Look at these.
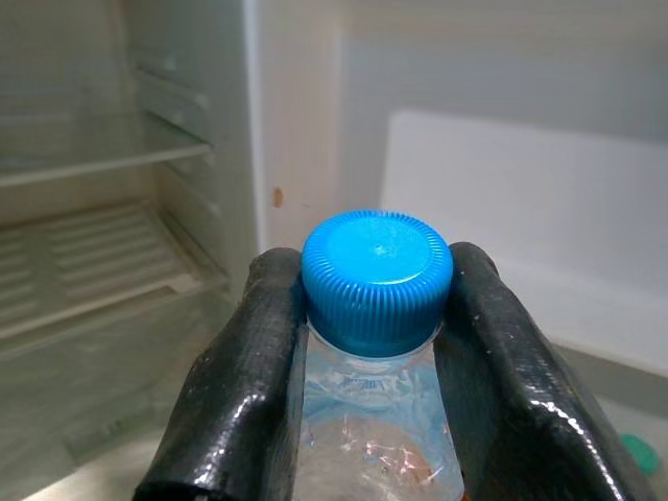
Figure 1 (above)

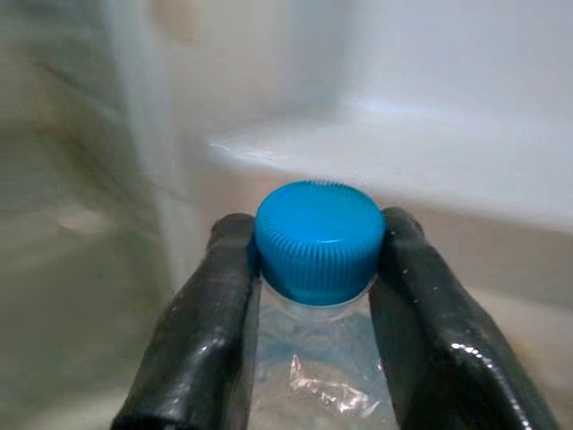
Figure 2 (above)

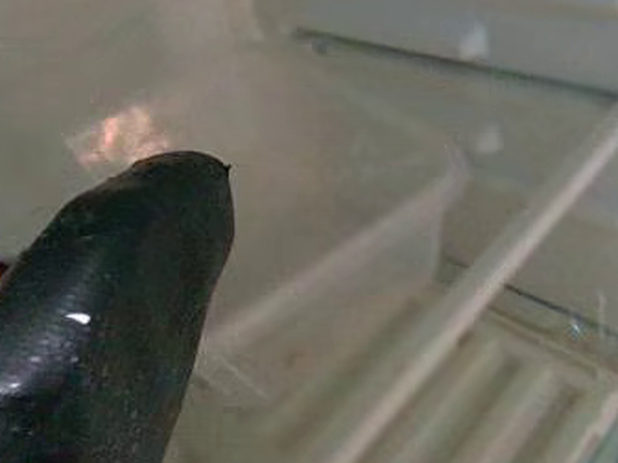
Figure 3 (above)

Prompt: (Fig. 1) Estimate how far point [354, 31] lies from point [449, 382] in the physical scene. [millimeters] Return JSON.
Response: {"result_mm": 276}

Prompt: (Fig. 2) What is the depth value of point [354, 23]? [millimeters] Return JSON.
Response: {"result_mm": 175}

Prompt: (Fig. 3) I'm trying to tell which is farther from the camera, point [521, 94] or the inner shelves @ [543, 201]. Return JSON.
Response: {"result": "point [521, 94]"}

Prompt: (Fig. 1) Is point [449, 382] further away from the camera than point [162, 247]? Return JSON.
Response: {"result": false}

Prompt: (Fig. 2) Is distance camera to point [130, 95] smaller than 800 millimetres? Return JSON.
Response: {"result": true}

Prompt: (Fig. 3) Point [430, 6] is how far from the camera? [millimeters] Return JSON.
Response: {"result_mm": 374}

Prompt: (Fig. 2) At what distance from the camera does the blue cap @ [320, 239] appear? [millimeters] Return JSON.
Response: {"result_mm": 75}

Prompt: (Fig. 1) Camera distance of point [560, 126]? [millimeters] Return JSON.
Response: {"result_mm": 263}

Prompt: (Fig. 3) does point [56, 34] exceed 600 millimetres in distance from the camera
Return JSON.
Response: {"result": false}

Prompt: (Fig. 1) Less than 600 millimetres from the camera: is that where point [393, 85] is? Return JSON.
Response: {"result": true}

